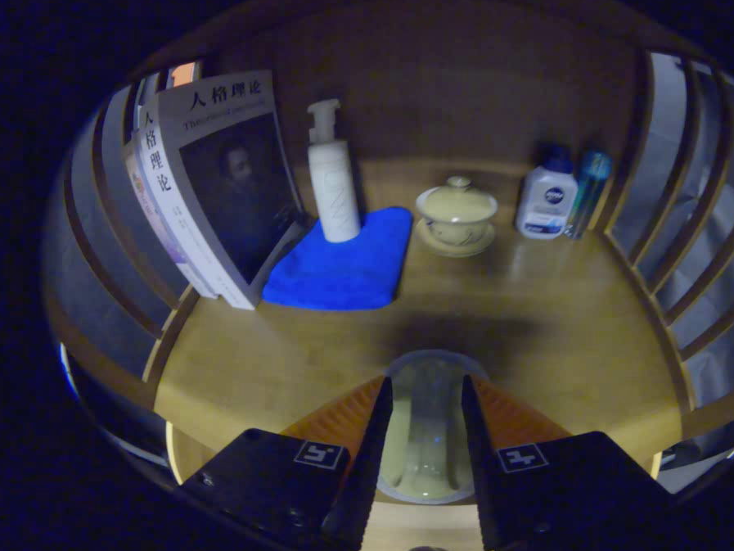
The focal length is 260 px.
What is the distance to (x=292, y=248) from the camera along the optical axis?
289mm

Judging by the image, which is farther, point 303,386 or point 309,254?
point 309,254

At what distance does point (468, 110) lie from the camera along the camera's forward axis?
200 millimetres

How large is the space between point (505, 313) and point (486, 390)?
11.0 centimetres

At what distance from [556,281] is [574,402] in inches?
5.64

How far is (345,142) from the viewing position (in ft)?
0.788

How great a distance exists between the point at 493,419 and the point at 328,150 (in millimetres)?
272

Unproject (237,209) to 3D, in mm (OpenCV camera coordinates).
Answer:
(-131, -71, 226)

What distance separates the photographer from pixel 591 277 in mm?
203

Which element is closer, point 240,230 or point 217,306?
point 240,230

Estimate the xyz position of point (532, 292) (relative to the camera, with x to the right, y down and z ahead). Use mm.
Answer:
(152, 19, 210)

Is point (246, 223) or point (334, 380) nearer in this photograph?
point (334, 380)

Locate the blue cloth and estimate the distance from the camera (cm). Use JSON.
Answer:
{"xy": [342, 264], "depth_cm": 25.8}

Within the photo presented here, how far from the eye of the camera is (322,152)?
0.232 m

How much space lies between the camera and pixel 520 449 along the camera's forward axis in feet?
0.184

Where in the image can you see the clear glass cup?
[428,435]

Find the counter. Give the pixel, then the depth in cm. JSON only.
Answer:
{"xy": [560, 321], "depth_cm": 18.0}

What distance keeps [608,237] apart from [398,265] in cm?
27.5

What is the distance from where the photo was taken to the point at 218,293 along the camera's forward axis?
0.912 ft

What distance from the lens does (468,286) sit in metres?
0.231
